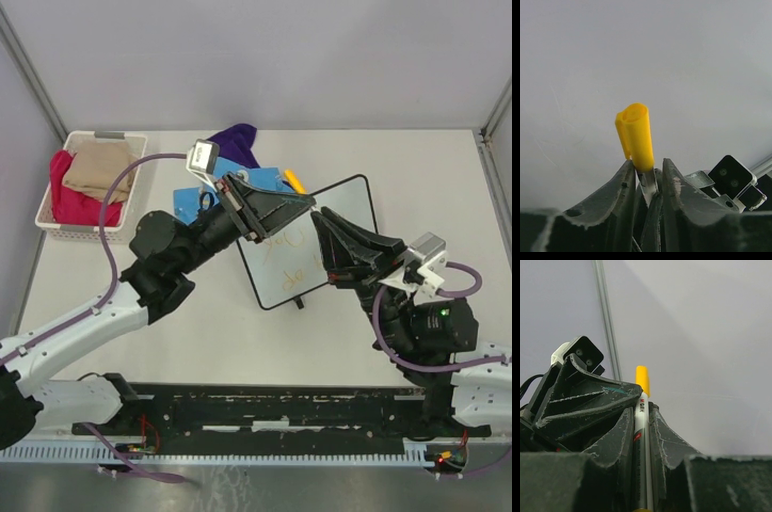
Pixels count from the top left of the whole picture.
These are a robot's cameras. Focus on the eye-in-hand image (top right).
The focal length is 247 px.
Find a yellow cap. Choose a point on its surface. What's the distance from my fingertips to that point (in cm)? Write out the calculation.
Where the fingertips would meet: at (648, 163), depth ≈ 14.9 cm
Yellow cap: at (636, 134), depth ≈ 10.4 cm
Ahead = object depth − fingertip depth = 10.4 − 14.9 = -4.5 cm
Right of the fingertips ≈ -0.5 cm
Down from the fingertips ≈ -1.8 cm
Straight-line distance = √(ahead² + right² + down²) = √((-4.5)² + (-0.5)² + (-1.8)²) = 4.9 cm
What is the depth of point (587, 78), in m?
0.669
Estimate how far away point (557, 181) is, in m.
0.734
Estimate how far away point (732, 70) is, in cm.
71.3
